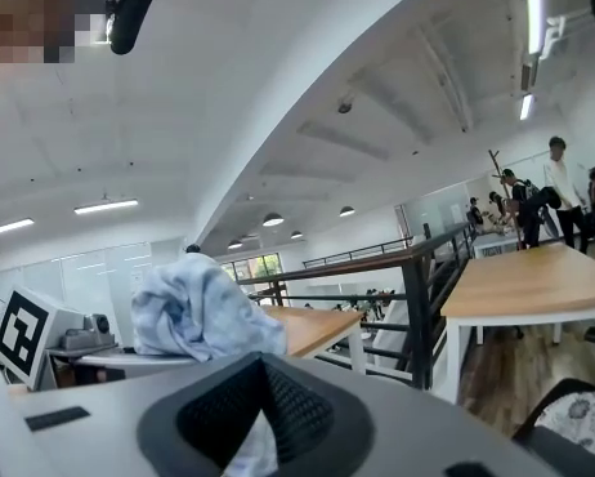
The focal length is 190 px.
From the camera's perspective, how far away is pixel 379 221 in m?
6.61

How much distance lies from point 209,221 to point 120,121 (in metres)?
2.15

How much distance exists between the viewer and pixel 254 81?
1.60m

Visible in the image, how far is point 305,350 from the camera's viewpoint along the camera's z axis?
2.150ft

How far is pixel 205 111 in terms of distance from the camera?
2583mm

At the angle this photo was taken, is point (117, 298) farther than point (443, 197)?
No

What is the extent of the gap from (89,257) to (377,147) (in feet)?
25.07

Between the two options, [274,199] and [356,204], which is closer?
[274,199]

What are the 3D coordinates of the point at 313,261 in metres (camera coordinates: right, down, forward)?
(0.639, 0.877, 7.647)

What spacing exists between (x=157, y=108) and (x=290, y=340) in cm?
333.8

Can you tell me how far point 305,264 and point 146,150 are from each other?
5938mm

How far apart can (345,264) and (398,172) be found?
19.713ft

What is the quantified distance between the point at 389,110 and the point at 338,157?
184.8cm

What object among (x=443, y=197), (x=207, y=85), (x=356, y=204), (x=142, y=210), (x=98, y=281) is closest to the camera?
(x=207, y=85)

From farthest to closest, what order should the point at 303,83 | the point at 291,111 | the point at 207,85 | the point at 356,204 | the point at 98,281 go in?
the point at 356,204, the point at 98,281, the point at 207,85, the point at 291,111, the point at 303,83

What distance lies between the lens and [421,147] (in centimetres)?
521.8

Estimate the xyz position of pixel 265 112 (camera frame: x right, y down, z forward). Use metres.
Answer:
(-0.240, -1.078, 1.525)

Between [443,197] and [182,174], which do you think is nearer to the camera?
[182,174]

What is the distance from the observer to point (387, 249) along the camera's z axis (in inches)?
248.27

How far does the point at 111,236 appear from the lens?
10.466 ft

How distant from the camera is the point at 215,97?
88.53 inches

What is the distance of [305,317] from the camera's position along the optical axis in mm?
1029

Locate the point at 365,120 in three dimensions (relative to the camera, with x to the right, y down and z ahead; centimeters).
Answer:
(147.5, -250.6, 386.0)
